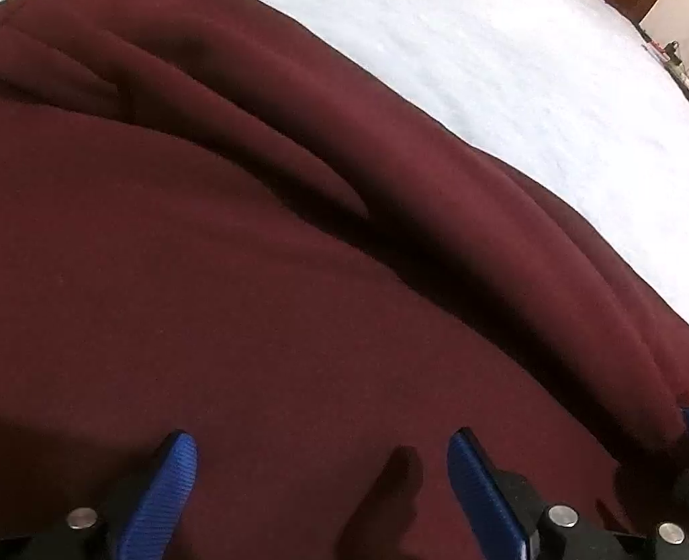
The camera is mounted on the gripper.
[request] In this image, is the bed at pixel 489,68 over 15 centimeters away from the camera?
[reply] Yes.
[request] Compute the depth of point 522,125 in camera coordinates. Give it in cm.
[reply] 31.9
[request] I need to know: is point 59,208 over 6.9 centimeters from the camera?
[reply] Yes.
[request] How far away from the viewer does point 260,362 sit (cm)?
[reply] 13.6
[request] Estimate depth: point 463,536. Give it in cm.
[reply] 13.0
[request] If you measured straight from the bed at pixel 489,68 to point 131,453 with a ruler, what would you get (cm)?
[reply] 42.9
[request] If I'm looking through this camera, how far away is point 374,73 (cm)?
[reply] 28.0
